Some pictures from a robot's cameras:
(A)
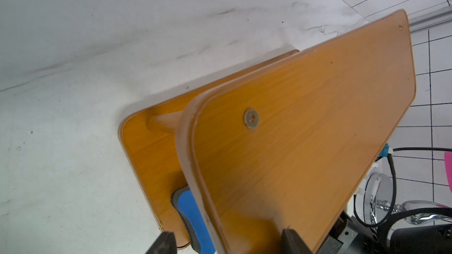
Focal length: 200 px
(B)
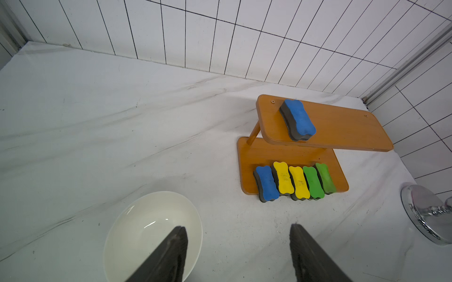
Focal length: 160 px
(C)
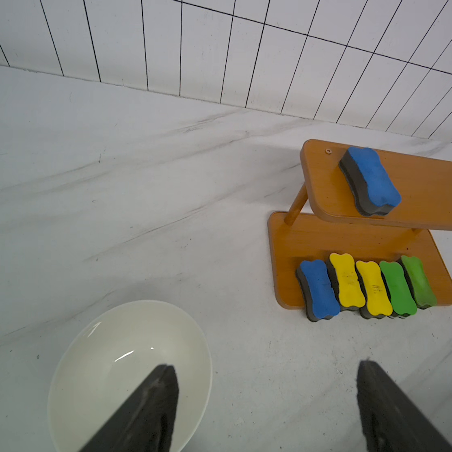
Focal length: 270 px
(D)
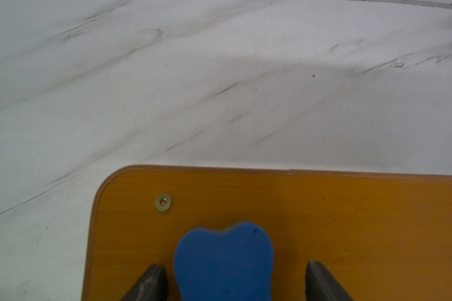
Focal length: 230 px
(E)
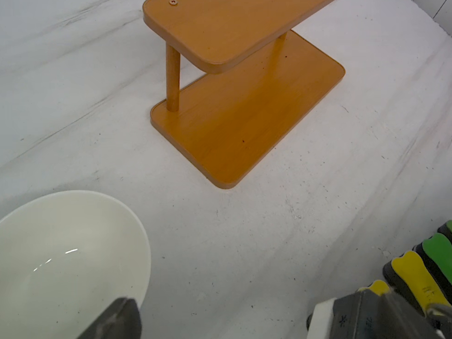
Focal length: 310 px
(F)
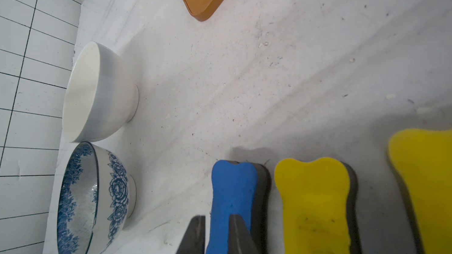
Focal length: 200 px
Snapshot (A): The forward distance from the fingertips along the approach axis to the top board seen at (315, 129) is 1.5 inches.
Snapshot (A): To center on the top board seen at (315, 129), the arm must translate right.
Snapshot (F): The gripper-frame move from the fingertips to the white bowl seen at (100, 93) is 4.9 inches left, 0.2 inches up and 5.5 inches forward.
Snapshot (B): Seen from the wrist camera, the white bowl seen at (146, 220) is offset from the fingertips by 5.8 inches left.
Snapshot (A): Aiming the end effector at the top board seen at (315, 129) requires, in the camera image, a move up.
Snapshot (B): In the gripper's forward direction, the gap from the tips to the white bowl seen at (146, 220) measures 4.7 inches.
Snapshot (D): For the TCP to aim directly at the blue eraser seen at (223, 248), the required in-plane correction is 0.1 inches left and 0.7 inches up.
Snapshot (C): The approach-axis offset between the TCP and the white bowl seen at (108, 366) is 4.5 inches.
